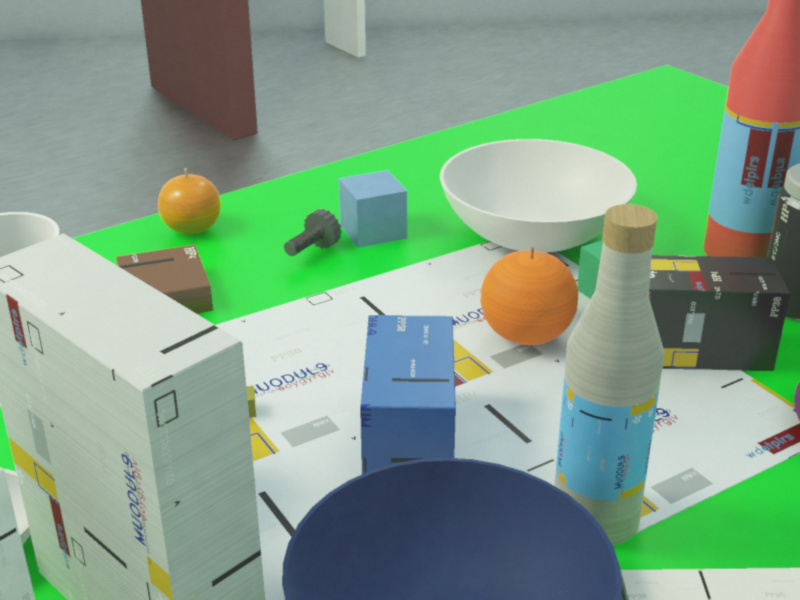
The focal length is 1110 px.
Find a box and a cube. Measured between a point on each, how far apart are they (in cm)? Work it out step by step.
Box: at (718, 311), depth ≈ 88.9 cm
Cube: at (373, 208), depth ≈ 108.7 cm
Difference across the image ≈ 29.7 cm
Depth difference = 108.7 - 88.9 = 19.8 cm
Total distance = √(difference across the image² + depth difference²) = √(29.7² + 19.8²) = 35.7 cm
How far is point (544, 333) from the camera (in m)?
0.917
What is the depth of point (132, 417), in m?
0.526
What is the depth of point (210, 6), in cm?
293.3
